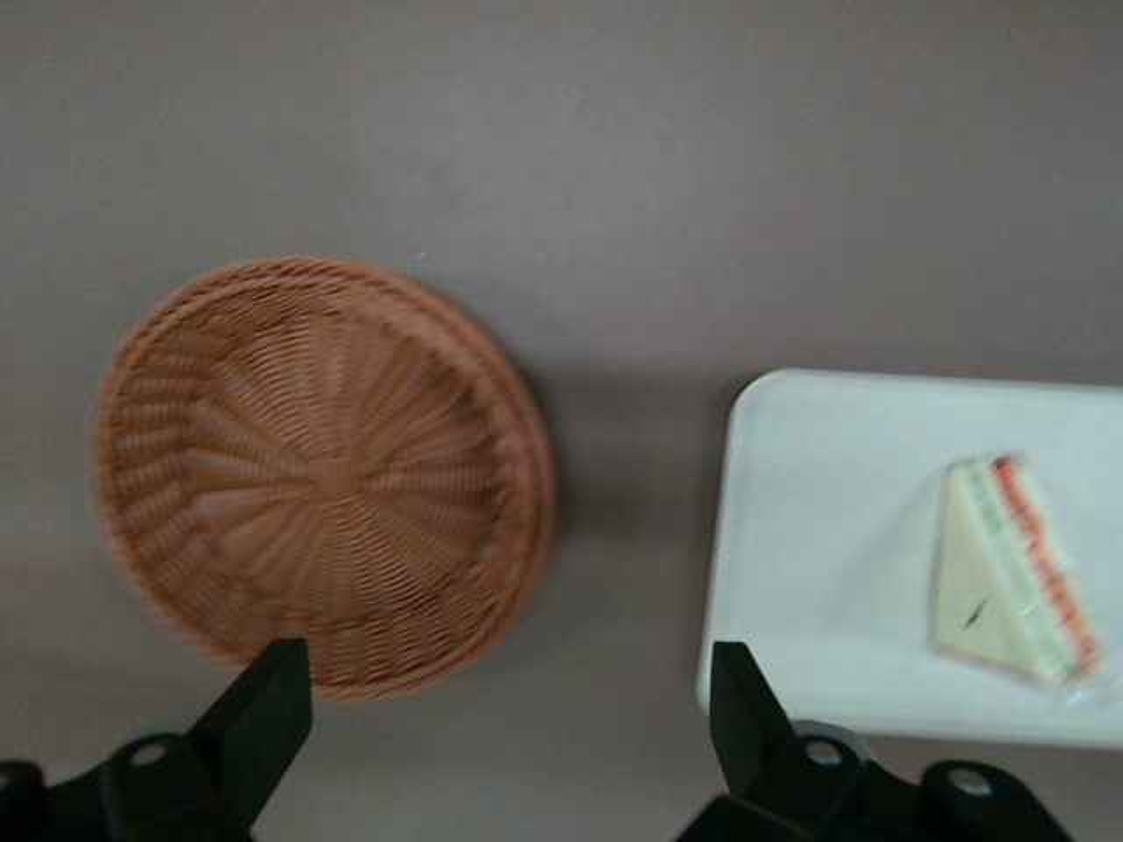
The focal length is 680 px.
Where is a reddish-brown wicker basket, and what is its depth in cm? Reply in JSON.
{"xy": [316, 465], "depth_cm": 46.1}
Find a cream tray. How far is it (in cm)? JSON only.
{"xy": [825, 527], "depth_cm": 47.5}
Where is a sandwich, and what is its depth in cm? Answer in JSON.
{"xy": [1009, 570], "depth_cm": 41.2}
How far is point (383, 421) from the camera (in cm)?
45.3
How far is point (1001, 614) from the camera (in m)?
0.42
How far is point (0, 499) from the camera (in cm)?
48.6
